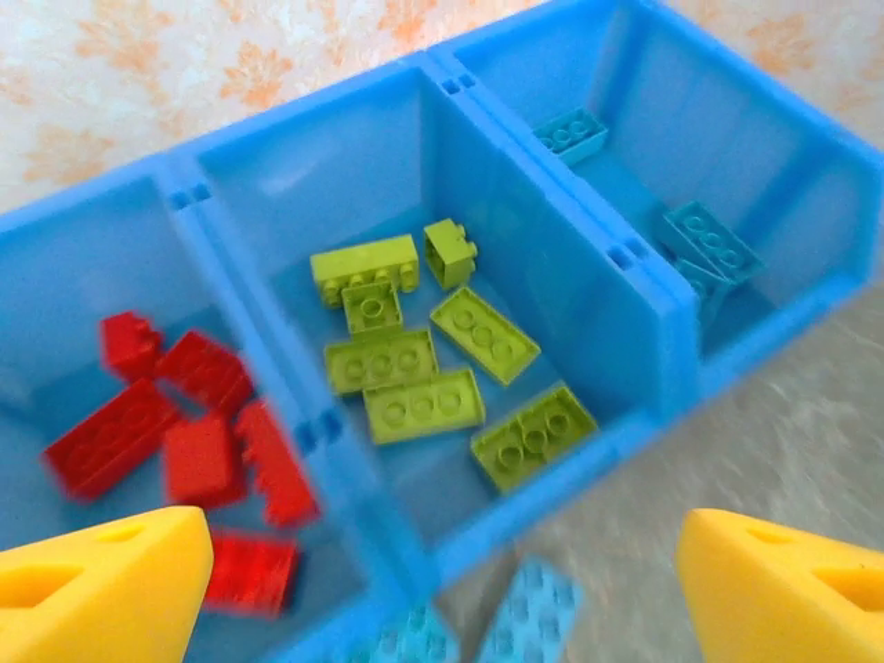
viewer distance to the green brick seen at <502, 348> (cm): 33.1
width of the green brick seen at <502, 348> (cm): 3.2
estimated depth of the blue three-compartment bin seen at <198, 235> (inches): 9.6
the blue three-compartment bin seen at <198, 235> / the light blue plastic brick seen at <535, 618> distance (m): 0.236
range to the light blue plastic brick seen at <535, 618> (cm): 25.5
